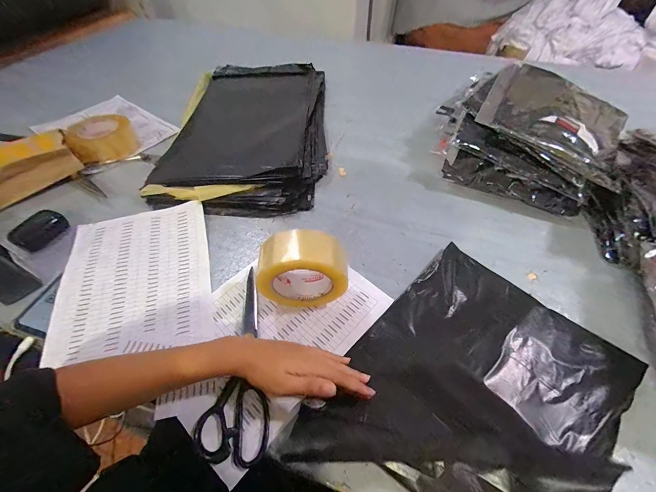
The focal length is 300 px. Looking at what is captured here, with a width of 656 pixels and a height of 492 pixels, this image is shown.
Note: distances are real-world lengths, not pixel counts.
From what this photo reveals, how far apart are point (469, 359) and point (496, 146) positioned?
371 millimetres

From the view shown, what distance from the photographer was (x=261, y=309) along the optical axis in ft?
1.42

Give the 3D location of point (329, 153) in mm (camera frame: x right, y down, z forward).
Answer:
(3, -206, 660)

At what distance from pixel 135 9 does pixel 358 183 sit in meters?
1.21

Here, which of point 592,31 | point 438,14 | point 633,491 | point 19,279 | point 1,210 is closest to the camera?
point 633,491

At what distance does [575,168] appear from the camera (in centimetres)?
48.5

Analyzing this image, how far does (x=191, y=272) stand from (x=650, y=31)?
208.3 cm

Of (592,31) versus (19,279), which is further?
(592,31)

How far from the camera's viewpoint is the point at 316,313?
42.7cm

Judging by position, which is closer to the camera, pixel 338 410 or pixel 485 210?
pixel 338 410

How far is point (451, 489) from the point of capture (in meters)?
0.29

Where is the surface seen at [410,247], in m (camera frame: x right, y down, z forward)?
(0.139, 0.003, 0.499)

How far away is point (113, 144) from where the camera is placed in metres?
0.73

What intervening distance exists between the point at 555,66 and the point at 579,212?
1.30 meters

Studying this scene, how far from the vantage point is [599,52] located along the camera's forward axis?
134.0cm

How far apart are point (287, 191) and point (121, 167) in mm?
443

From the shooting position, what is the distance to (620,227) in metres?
0.47

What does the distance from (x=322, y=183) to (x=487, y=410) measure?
1.483 ft

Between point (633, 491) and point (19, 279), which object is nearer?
point (633, 491)

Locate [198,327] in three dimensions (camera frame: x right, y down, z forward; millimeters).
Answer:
(-185, 117, 423)

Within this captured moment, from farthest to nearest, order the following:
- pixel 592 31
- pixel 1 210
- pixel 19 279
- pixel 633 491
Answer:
1. pixel 592 31
2. pixel 1 210
3. pixel 19 279
4. pixel 633 491

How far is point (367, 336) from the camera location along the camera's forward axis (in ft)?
1.32

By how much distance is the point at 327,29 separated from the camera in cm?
129.9
